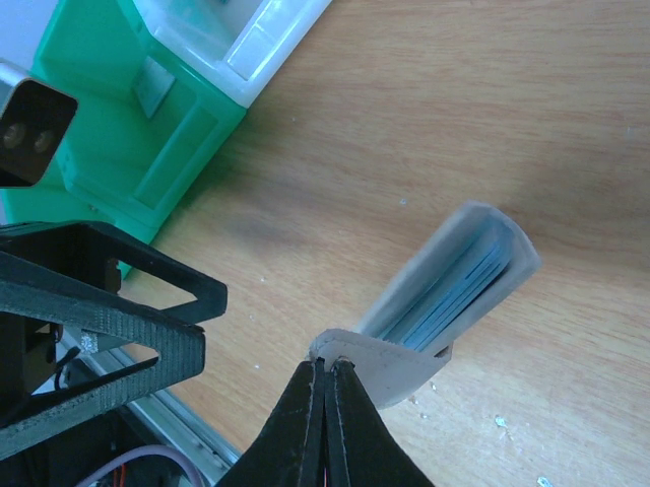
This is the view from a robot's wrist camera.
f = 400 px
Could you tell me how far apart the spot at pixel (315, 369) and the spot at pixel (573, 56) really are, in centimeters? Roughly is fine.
That's roughly 18 centimeters.
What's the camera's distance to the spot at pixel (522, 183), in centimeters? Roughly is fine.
Roughly 18 centimeters from the viewpoint.
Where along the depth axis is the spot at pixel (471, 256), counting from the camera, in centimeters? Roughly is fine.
I'd say 13 centimeters.
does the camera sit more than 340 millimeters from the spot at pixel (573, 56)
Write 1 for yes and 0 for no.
0
